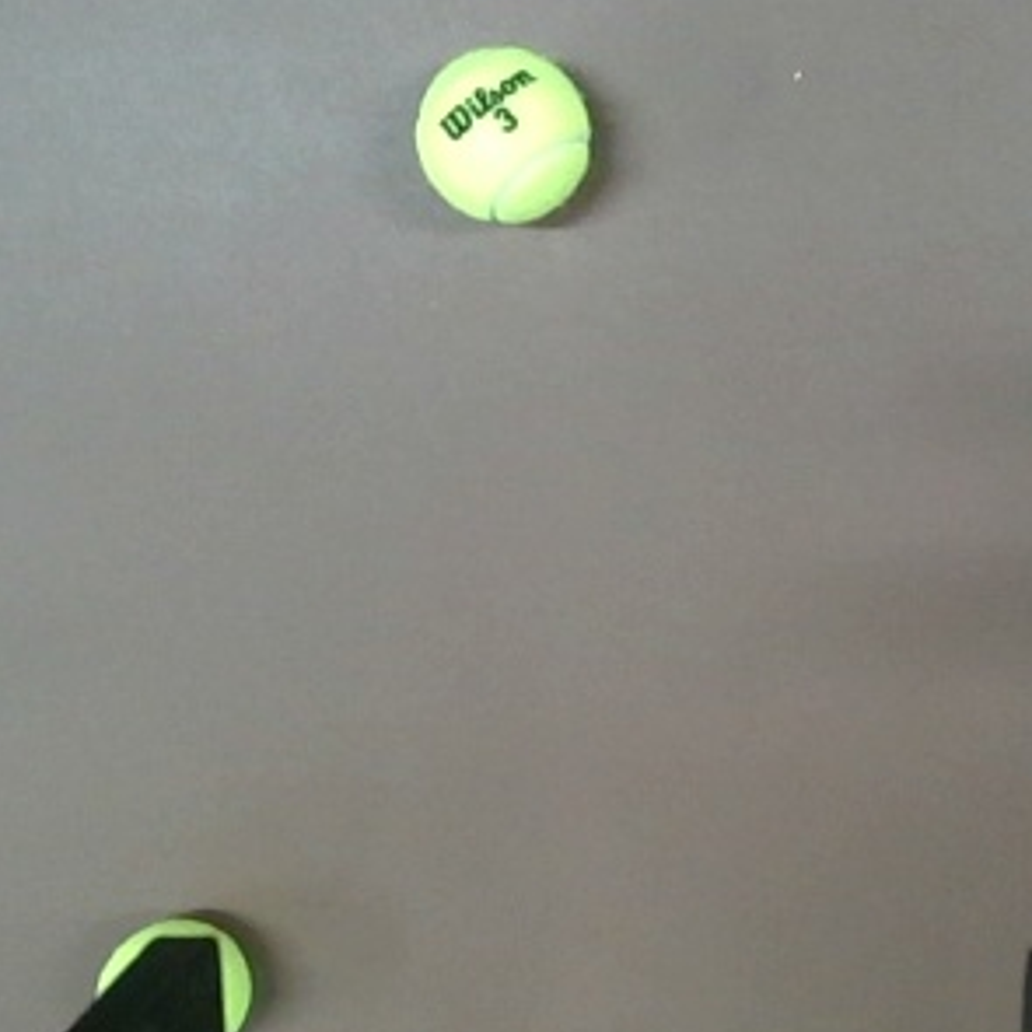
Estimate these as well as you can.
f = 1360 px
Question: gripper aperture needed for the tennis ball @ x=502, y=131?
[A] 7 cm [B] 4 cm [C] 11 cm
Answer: A

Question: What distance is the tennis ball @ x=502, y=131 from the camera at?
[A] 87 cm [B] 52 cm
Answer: B

